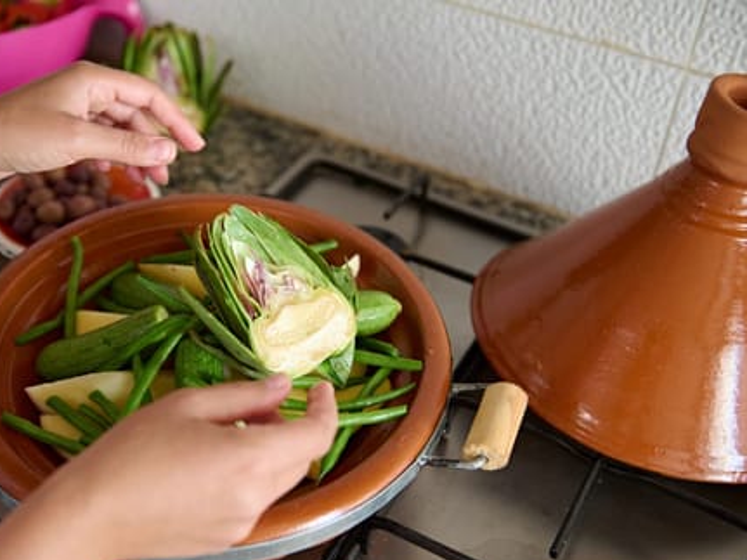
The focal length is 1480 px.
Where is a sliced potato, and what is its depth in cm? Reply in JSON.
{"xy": [82, 389], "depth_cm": 76.5}
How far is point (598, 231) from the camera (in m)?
0.800
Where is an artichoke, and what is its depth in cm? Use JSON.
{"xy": [278, 295], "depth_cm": 77.8}
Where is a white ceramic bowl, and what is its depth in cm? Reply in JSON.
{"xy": [18, 182], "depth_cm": 99.2}
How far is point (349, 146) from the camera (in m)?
1.113
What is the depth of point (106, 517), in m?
0.618
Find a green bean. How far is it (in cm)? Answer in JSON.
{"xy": [356, 401], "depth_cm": 76.1}
